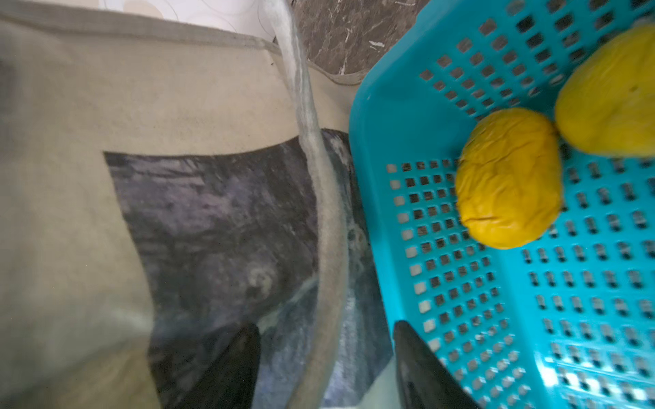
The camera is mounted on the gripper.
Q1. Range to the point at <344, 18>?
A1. Roughly 30.2 cm.

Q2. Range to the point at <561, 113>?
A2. Roughly 12.3 cm.

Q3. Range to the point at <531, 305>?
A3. Roughly 16.4 cm.

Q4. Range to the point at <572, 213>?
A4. Roughly 14.5 cm.

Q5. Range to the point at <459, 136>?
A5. Roughly 17.5 cm.

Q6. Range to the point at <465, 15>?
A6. Roughly 10.2 cm.

